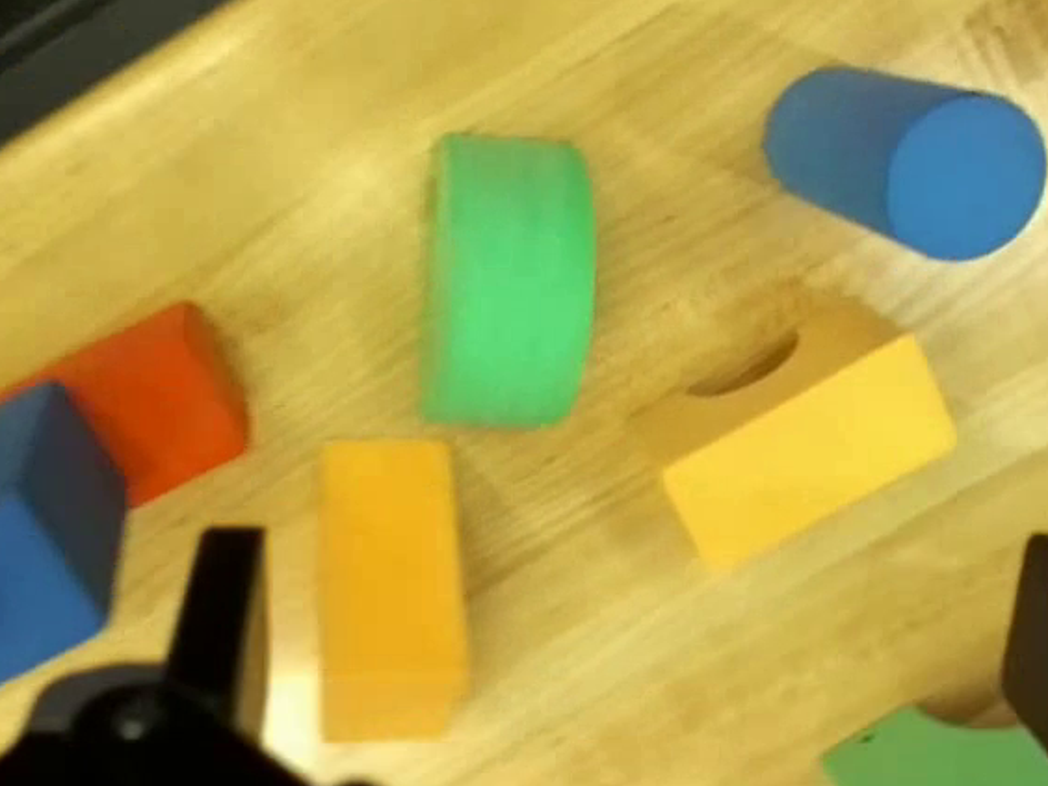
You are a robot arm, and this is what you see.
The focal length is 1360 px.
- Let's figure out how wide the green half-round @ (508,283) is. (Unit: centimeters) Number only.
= 4.3
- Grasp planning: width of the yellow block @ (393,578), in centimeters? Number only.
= 4.1
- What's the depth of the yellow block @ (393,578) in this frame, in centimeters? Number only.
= 37.4
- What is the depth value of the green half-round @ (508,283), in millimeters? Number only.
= 341
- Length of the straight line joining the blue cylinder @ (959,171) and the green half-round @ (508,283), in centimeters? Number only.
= 10.6
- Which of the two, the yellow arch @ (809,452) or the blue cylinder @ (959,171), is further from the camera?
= yellow arch
